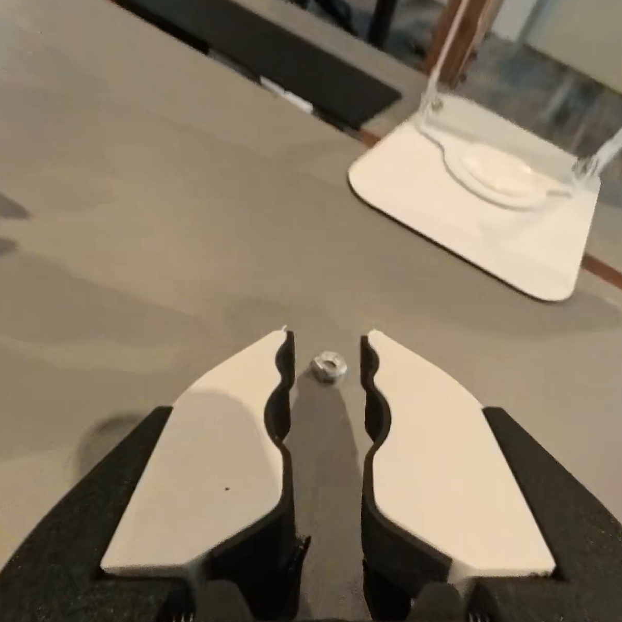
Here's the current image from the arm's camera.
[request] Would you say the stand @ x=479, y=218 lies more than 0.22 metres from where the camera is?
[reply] Yes.
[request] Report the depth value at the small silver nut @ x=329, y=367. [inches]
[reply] 7.5 inches.
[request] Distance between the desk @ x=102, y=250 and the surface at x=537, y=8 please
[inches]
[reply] 148.9 inches.
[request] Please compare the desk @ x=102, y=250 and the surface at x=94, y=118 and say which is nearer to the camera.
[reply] The desk @ x=102, y=250.
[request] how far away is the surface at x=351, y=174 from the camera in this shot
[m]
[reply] 0.298 metres.
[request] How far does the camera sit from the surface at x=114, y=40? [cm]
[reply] 34.9 centimetres.
